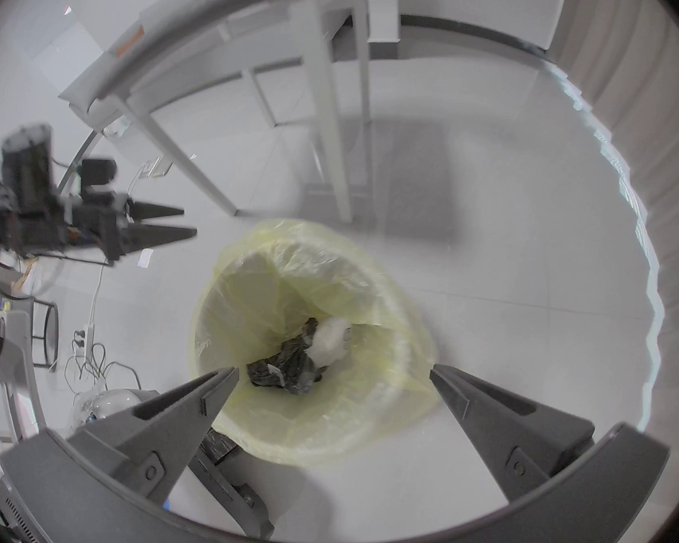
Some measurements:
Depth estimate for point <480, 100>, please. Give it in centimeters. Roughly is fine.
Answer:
About 56 centimeters
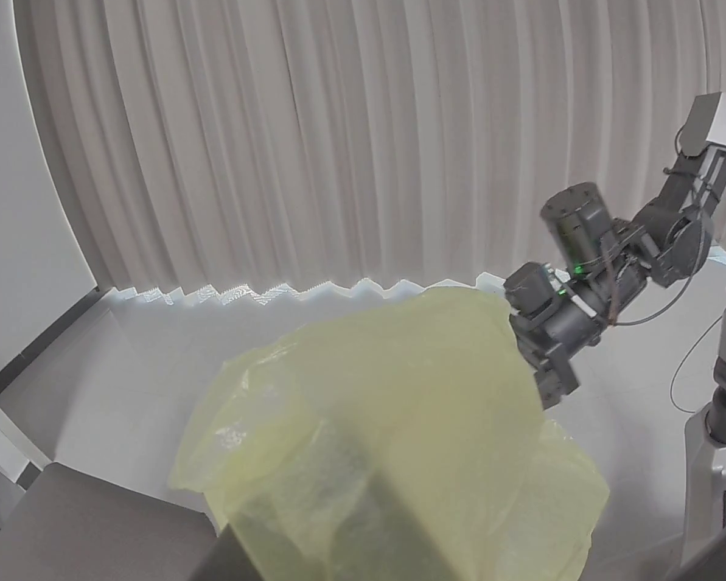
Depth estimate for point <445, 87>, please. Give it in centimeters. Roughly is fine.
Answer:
About 103 centimeters
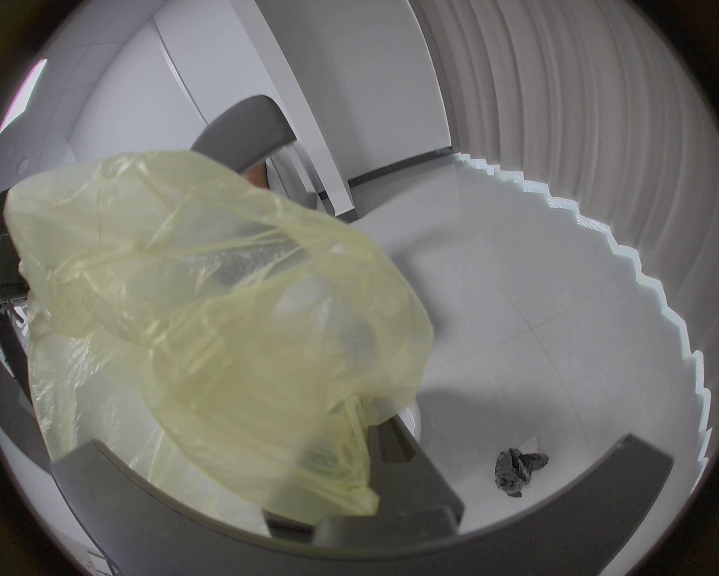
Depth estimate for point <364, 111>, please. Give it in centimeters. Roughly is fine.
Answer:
About 129 centimeters
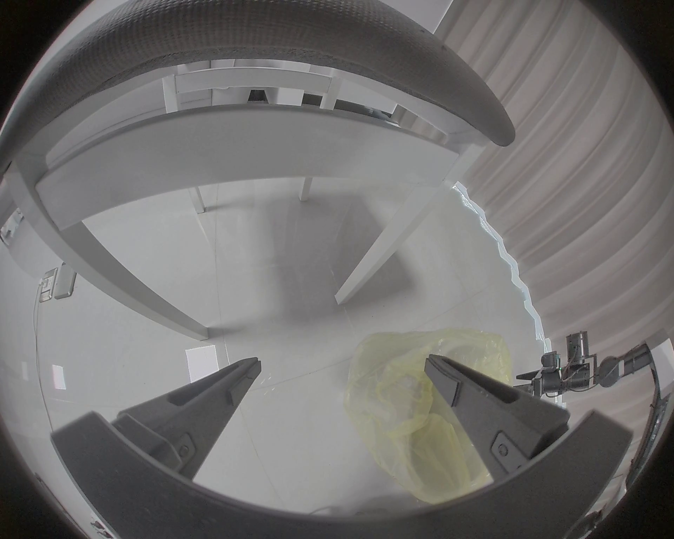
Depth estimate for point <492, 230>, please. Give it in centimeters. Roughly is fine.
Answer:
About 99 centimeters
